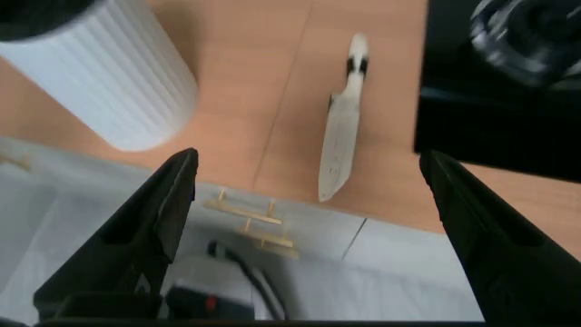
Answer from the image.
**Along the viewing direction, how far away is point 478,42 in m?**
0.445 metres

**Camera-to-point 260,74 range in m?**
0.459 metres

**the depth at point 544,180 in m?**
0.367 metres

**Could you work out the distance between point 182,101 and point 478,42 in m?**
0.445 metres

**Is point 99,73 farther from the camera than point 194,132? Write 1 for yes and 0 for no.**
0

